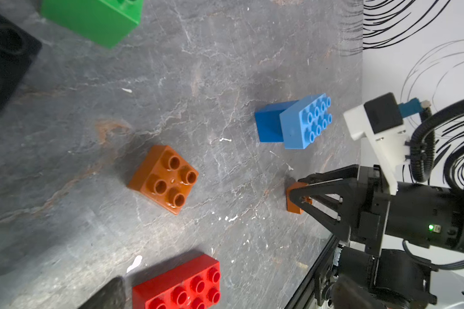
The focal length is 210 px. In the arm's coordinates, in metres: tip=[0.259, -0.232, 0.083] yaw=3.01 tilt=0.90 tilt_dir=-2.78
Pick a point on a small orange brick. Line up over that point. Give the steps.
Small orange brick: at (165, 177)
Going straight down, the gripper lands at: (145, 237)
Error right in the image ~ 0.004 m
Error up in the image ~ 0.040 m
Image right, in the arm's axes = (cos(yaw), sin(yaw)) = (cos(3.01), sin(3.01)) = (-0.991, 0.131)
Image up, in the arm's axes = (-sin(yaw), cos(yaw)) = (-0.131, -0.991)
Move = error right * image right + error up * image up = 0.004 * (-0.991, 0.131) + 0.040 * (-0.131, -0.991) = (-0.009, -0.039) m
New position = tip + move = (0.259, -0.232) + (-0.009, -0.039) = (0.250, -0.271) m
Distance to move = sqrt((-0.009)**2 + (-0.039)**2) = 0.040 m
Lined up before the move (within 0.02 m)? 0.040 >= 0.02, so no
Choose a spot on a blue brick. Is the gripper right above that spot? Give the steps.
Blue brick: at (306, 118)
Going straight down, the gripper lands at: (145, 237)
Error right in the image ~ 0.115 m
Error up in the image ~ 0.080 m
Image right, in the arm's axes = (cos(yaw), sin(yaw)) = (cos(3.01), sin(3.01)) = (-0.991, 0.131)
Image up, in the arm's axes = (-sin(yaw), cos(yaw)) = (-0.131, -0.991)
Move = error right * image right + error up * image up = 0.115 * (-0.991, 0.131) + 0.080 * (-0.131, -0.991) = (-0.124, -0.064) m
New position = tip + move = (0.259, -0.232) + (-0.124, -0.064) = (0.135, -0.296) m
Distance to move = sqrt((-0.124)**2 + (-0.064)**2) = 0.140 m
Lined up (within 0.02 m)? 0.140 >= 0.02, so no
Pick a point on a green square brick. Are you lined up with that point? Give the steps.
Green square brick: at (91, 2)
Going straight down, the gripper lands at: (145, 237)
Error right in the image ~ -0.036 m
Error up in the image ~ 0.113 m
Image right, in the arm's axes = (cos(yaw), sin(yaw)) = (cos(3.01), sin(3.01)) = (-0.991, 0.131)
Image up, in the arm's axes = (-sin(yaw), cos(yaw)) = (-0.131, -0.991)
Move = error right * image right + error up * image up = -0.036 * (-0.991, 0.131) + 0.113 * (-0.131, -0.991) = (0.021, -0.117) m
New position = tip + move = (0.259, -0.232) + (0.021, -0.117) = (0.280, -0.349) m
Distance to move = sqrt(0.021**2 + (-0.117)**2) = 0.119 m
Lined up (within 0.02 m)? 0.119 >= 0.02, so no
